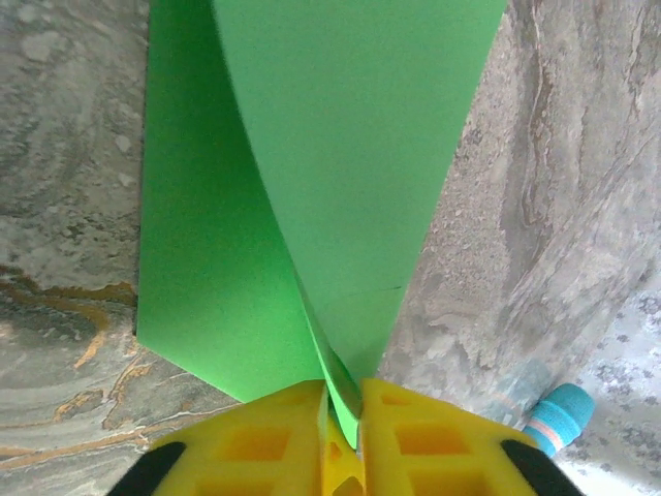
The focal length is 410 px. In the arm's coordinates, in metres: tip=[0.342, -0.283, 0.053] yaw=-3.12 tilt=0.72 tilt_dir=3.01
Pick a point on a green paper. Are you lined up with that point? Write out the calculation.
Green paper: pixel (354, 90)
Going straight down, the gripper lands at: (275, 337)
Offset right in the image ~ 0.027 m
Offset up in the image ~ 0.060 m
Image right, in the arm's axes = (cos(yaw), sin(yaw)) = (cos(-3.12), sin(-3.12)) = (-1.000, -0.022)
Image up, in the arm's axes = (-sin(yaw), cos(yaw)) = (0.022, -1.000)
Move = offset right * image right + offset up * image up = 0.027 * (-1.000, -0.022) + 0.060 * (0.022, -1.000) = (-0.026, -0.061) m
Target = tip + move = (0.342, -0.283) + (-0.026, -0.061) = (0.316, -0.344) m
Length of the move = sqrt((-0.026)**2 + (-0.061)**2) = 0.066 m
Lined up (within 0.02 m)? 0.066 >= 0.02, so no
